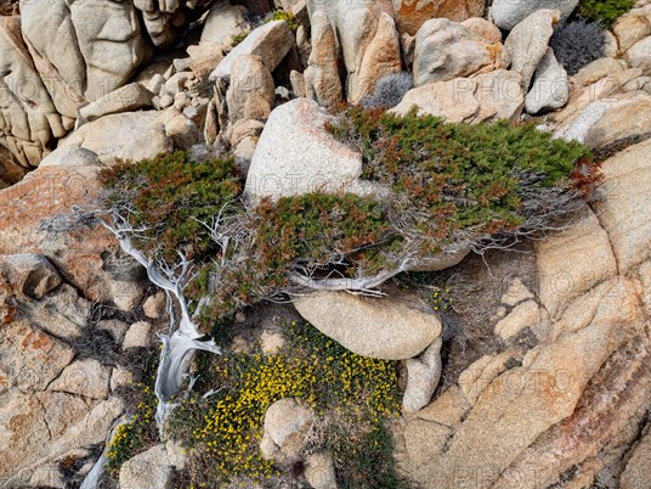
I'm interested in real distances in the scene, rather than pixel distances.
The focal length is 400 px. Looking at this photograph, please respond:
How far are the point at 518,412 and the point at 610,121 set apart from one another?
23.0 ft

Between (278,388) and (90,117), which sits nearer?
(278,388)

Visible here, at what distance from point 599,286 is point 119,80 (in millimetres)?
18500

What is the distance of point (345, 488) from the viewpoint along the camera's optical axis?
22.4 ft

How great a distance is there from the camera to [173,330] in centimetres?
760

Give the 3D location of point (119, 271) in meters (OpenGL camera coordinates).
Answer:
(-4.35, -0.58, -8.41)

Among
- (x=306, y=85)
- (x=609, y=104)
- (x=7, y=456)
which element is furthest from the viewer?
(x=306, y=85)

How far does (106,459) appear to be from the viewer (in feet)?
23.0

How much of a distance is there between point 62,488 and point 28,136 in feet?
59.4

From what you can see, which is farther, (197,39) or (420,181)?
(197,39)

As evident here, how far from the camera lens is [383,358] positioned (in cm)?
726

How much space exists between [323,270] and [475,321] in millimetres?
3153

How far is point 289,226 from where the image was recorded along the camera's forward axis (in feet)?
23.3

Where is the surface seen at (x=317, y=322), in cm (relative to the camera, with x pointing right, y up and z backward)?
(-14, -146, -734)

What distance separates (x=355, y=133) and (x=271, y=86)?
490cm

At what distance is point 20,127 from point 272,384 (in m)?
19.5

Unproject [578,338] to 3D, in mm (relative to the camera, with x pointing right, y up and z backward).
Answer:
(4265, -1588, -6599)

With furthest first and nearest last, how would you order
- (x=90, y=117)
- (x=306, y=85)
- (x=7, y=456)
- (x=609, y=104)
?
(x=90, y=117), (x=306, y=85), (x=609, y=104), (x=7, y=456)

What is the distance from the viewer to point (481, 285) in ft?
26.4

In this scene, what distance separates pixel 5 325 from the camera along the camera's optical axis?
722 cm

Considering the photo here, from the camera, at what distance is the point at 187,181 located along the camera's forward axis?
8087mm

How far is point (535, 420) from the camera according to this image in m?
6.34

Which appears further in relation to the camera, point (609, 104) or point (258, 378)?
point (609, 104)
